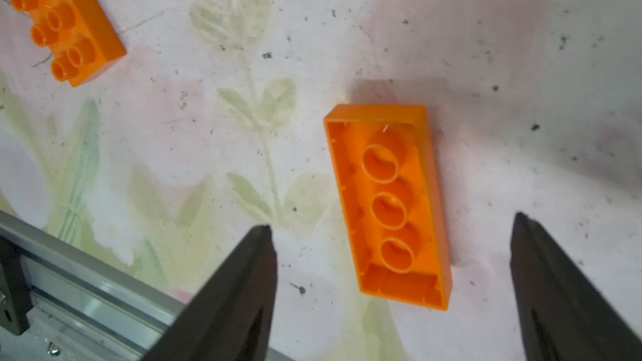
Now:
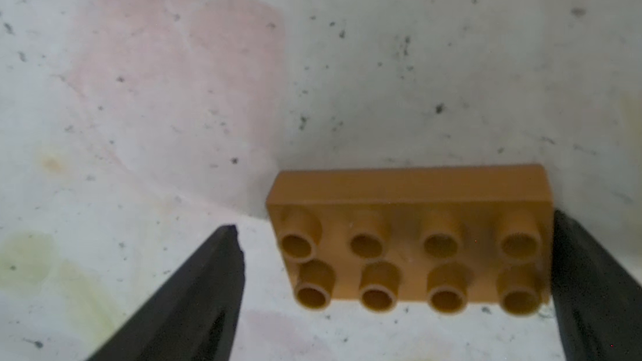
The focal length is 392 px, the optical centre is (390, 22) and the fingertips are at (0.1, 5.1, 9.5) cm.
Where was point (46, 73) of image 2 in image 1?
[349, 24]
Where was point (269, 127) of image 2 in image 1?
[530, 50]
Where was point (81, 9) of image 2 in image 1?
out of view
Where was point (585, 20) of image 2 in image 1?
out of view
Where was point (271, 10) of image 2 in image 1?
out of view
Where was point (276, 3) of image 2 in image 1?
out of view
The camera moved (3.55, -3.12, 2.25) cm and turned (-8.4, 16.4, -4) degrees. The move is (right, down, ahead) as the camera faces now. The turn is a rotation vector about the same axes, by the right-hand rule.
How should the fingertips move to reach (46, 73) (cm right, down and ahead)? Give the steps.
Match in image 1: (349, 24)
Lens distortion: small
Without the rotation = (349, 24) rotated by (8.4, -16.4, 4) degrees = (229, -44)
Parallax in x = 229 - 46 = 183 px
Pixels from centre = 229 - 390 = -161 px
Depth = (focal length · move right - pixels from centre · move ahead) / parallax = (392 · 3.55 - (-161) · 2.25) / 183 = (1391.6 - (-362.25)) / 183 = 1753.85 / 183 = 9.6 cm
Right of the camera = (x - centre x) · depth / focal length = (46 - 390) · 9.6 / 392 = -8.4 cm
Down from the camera = (y - centre y) · depth / focal length = (73 - 22) · 9.6 / 392 = 1.2 cm
Offset = (right, down, depth) - fingertips = (-8.4, 1.2, 9.6) - (0.1, 5.1, 9.5) = (-8.5, -3.9, 0.1) cm
Between the fingers? no
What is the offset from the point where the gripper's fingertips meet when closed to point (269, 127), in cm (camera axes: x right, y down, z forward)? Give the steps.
Match in image 1: (530, 50)
Lens distortion: small
Without the rotation = (530, 50) rotated by (8.4, -16.4, 4) degrees = (412, -3)
Parallax in x = 412 - 269 = 143 px
Pixels from centre = 412 - 390 = 22 px
Depth = (focal length · move right - pixels from centre · move ahead) / parallax = (392 · 3.55 - 22 · 2.25) / 143 = (1391.6 - 49.5) / 143 = 1342.1 / 143 = 9.4 cm
Right of the camera ≈ -2.9 cm
Down from the camera ≈ 2.3 cm
Offset = (right, down, depth) - fingertips = (-2.9, 2.3, 9.4) - (0.1, 5.1, 9.5) = (-3.0, -2.8, -0.1) cm
Between the fingers? no
